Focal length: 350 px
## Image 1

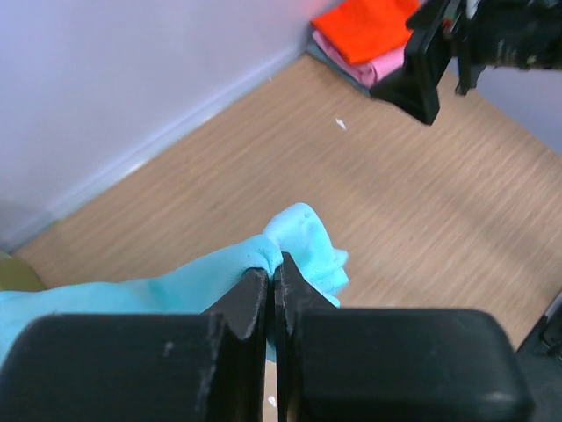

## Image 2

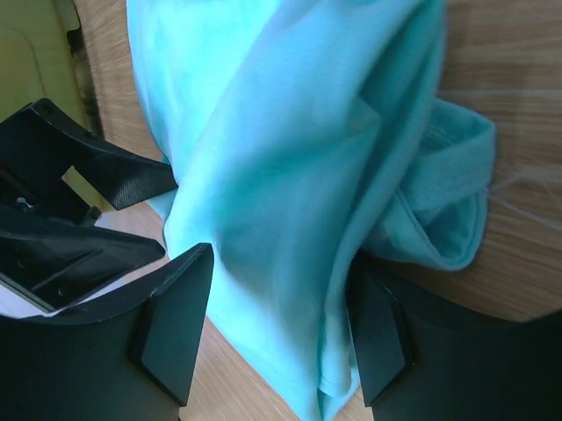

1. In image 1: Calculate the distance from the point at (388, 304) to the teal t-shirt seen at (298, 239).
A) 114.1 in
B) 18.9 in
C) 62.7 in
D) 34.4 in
B
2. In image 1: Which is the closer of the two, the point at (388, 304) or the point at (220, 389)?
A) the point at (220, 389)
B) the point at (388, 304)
A
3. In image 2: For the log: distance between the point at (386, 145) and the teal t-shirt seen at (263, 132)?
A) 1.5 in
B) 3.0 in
A
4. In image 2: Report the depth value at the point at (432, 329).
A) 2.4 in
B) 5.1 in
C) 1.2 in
A
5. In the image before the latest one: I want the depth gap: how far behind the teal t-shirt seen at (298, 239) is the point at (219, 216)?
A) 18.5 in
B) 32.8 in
A
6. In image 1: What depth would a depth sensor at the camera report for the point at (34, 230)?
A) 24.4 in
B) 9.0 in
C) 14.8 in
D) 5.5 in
A
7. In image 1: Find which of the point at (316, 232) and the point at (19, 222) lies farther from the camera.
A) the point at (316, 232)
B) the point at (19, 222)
B
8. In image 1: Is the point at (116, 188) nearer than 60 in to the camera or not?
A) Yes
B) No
A
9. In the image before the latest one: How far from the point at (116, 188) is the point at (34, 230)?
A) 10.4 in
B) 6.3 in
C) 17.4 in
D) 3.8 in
B
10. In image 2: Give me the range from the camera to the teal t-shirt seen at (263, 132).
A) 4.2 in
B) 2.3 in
A
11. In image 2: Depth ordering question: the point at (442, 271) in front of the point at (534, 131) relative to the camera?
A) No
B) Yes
A
